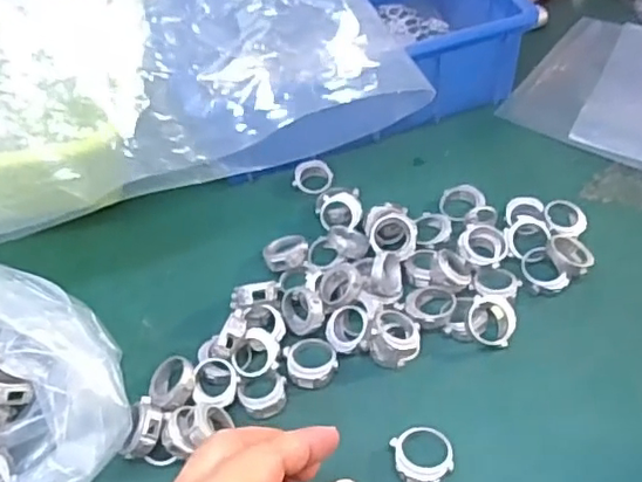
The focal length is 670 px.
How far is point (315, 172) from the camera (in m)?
0.450
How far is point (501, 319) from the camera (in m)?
0.359
